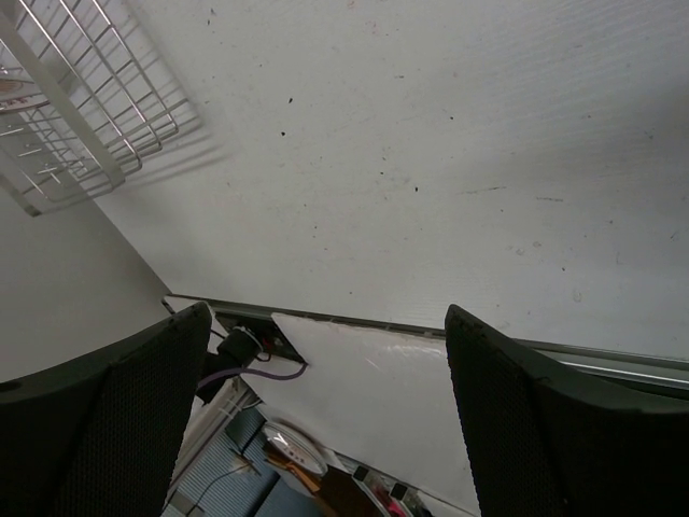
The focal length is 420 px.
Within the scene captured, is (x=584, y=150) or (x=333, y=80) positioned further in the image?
(x=333, y=80)

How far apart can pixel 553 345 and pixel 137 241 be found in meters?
0.727

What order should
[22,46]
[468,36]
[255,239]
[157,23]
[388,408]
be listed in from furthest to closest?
[388,408]
[255,239]
[157,23]
[22,46]
[468,36]

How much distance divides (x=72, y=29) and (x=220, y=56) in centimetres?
21.9

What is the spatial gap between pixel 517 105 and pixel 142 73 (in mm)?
366

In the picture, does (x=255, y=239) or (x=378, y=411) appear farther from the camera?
(x=378, y=411)

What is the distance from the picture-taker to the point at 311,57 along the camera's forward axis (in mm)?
300

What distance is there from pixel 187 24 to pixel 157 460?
0.354 meters

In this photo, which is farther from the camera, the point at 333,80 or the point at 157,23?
the point at 157,23

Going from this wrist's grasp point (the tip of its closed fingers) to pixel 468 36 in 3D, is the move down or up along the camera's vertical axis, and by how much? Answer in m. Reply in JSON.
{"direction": "up", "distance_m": 0.144}

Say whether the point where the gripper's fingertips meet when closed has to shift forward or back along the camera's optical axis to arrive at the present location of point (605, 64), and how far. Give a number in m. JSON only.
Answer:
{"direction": "forward", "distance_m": 0.056}

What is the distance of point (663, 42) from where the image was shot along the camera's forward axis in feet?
0.620

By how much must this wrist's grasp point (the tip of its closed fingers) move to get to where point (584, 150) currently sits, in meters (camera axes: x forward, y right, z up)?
(0.089, 0.143, 0.082)

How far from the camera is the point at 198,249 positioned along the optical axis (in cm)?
64.9

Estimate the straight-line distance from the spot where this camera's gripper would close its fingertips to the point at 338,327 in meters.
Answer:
0.407

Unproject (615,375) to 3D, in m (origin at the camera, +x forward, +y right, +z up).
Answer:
(0.338, 0.219, -0.089)

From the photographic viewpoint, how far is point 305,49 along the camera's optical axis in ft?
0.976

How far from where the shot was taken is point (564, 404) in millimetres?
69

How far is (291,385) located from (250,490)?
3.688m

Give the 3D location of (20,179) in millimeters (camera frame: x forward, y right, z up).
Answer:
(708, -550, 146)

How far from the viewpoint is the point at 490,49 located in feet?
0.756

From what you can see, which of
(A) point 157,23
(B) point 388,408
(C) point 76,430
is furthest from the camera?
(B) point 388,408

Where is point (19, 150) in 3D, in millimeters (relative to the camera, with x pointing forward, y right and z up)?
(703, -548, 194)

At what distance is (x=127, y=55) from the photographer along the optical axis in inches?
16.43

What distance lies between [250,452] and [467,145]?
13.624 ft

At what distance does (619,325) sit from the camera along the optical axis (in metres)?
0.306

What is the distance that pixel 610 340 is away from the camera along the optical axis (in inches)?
12.57
